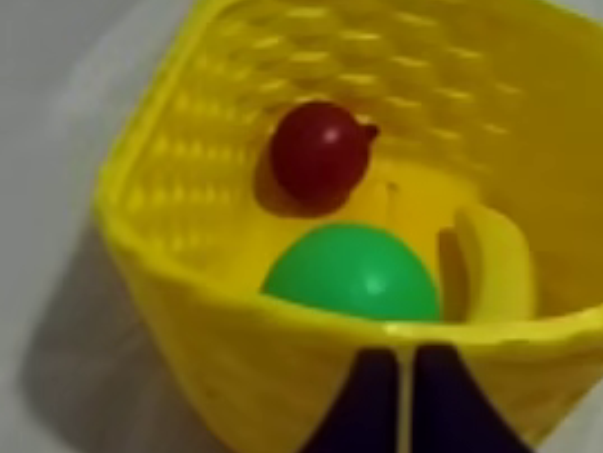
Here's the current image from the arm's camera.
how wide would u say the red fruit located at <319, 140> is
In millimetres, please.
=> 45 mm
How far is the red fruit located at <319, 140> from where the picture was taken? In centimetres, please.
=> 39.2 cm
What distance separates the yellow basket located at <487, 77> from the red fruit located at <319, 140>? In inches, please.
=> 3.5 in
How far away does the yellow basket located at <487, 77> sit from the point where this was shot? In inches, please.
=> 16.4 in
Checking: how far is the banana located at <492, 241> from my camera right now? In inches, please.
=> 14.5 in
